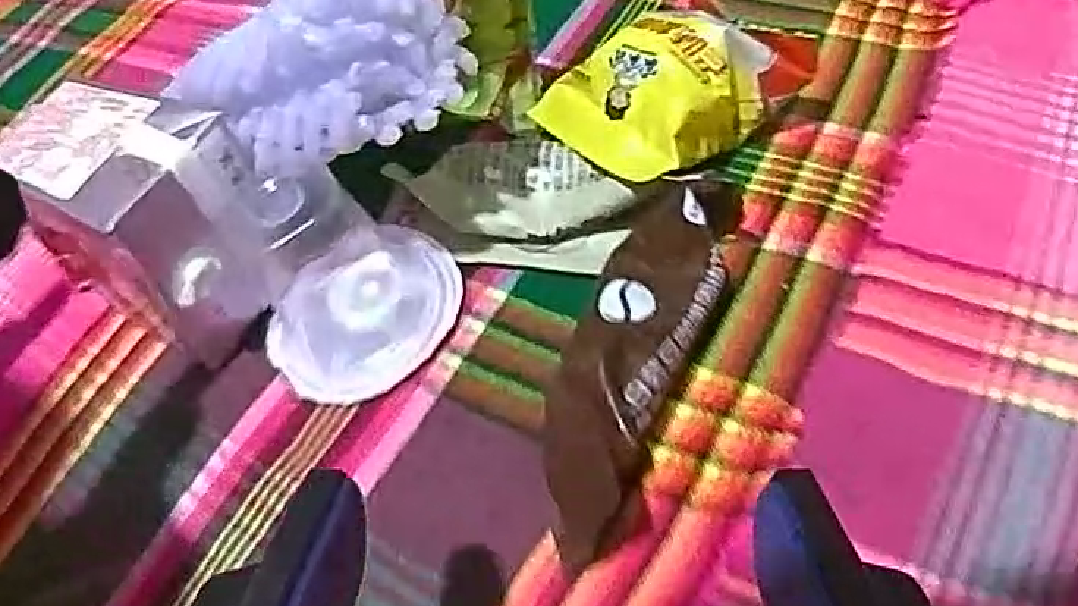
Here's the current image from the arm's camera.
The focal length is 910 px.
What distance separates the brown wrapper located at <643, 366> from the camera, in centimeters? 16.4
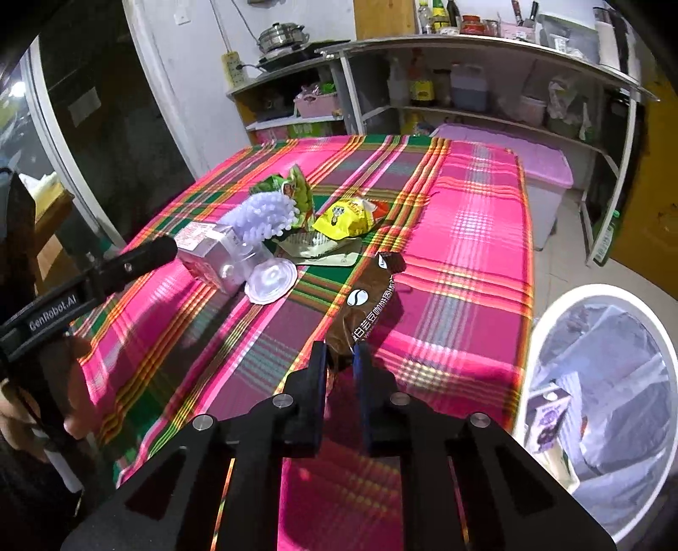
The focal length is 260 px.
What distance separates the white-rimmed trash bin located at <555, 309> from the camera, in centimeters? 15.4
